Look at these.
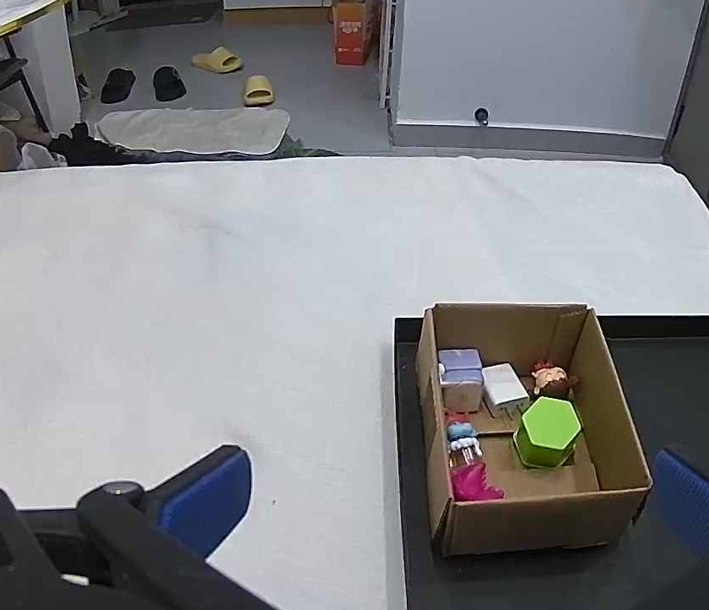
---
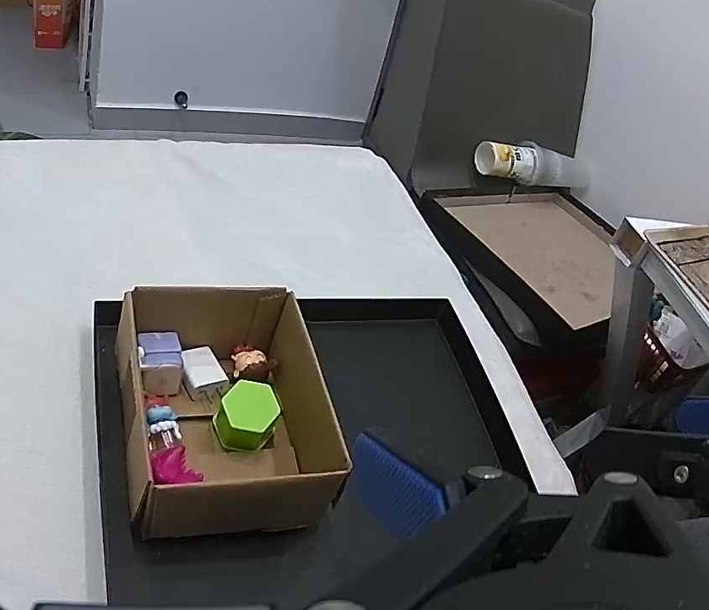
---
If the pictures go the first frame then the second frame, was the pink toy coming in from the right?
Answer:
yes
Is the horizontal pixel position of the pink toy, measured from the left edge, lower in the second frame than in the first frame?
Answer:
yes
